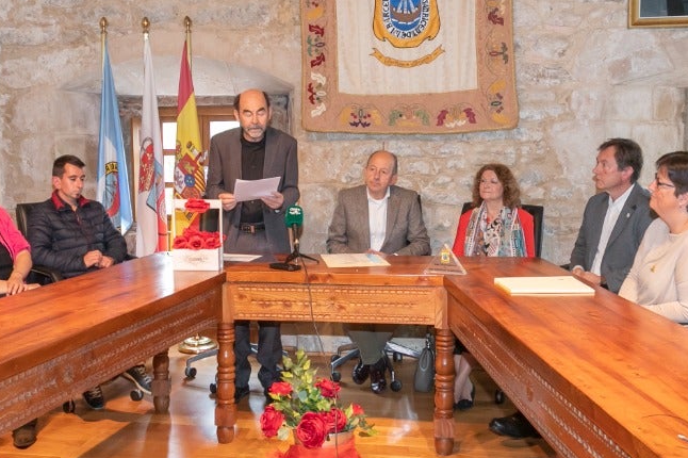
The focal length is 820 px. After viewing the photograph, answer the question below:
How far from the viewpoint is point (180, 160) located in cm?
502

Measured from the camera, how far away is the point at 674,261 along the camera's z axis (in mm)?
3197

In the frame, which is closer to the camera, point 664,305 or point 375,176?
point 664,305

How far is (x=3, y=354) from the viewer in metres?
2.19

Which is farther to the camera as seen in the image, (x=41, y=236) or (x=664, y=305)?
(x=41, y=236)

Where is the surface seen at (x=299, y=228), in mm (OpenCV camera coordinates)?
(-218, -3, 3877)

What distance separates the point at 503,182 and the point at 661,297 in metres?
1.51

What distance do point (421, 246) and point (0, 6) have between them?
345cm

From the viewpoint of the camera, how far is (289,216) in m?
3.78

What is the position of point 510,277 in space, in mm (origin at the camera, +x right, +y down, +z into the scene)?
(692, 203, 3497)

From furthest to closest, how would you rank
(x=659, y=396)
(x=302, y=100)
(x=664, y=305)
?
1. (x=302, y=100)
2. (x=664, y=305)
3. (x=659, y=396)

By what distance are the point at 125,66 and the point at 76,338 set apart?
368 cm

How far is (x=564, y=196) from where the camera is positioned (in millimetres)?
5360

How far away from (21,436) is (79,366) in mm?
1329

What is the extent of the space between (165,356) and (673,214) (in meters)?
2.45

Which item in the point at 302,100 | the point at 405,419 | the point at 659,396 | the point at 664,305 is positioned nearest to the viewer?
the point at 659,396

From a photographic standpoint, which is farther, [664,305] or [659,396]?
[664,305]

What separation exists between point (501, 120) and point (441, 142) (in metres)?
0.40

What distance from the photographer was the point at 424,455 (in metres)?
3.57

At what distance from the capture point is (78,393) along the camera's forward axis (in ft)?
8.36

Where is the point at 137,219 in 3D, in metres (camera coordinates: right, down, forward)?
(-1.42, -0.06, 5.53)

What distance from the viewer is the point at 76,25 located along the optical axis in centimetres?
557

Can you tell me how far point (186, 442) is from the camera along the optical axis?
367 cm
